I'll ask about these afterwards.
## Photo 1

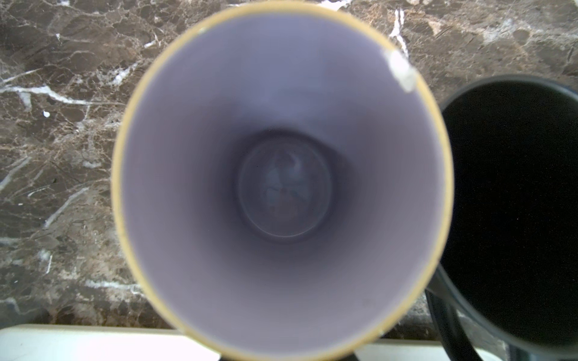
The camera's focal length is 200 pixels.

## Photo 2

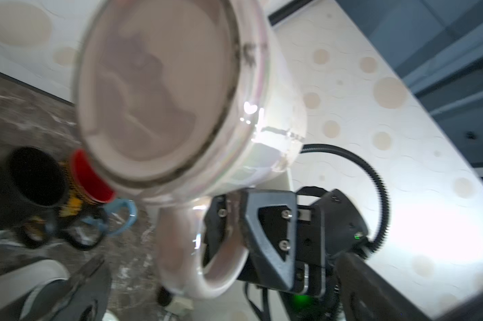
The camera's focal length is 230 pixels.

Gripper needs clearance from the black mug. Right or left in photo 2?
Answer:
right
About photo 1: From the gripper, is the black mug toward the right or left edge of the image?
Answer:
right
